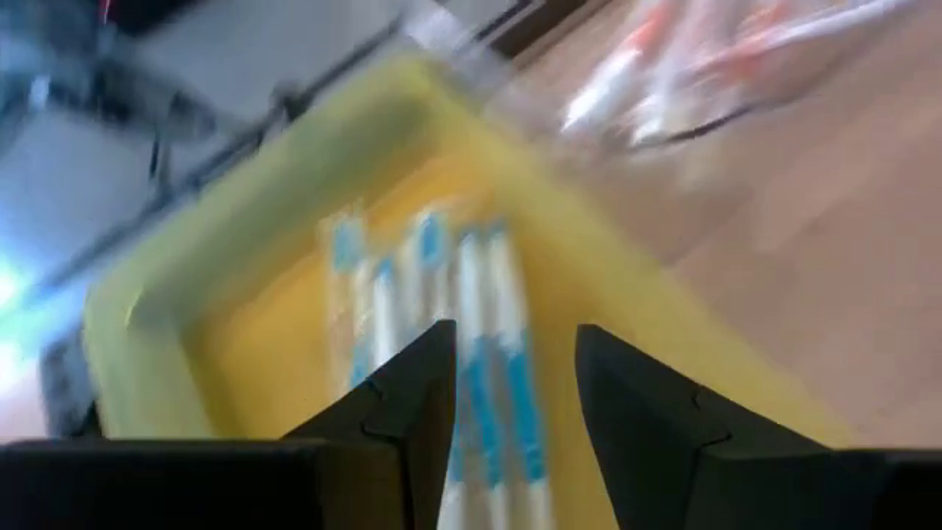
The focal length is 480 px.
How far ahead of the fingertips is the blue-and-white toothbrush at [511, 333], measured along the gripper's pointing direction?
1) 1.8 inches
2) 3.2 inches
2
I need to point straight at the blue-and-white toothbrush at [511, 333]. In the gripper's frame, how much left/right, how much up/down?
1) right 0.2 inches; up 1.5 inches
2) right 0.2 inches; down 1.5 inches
2
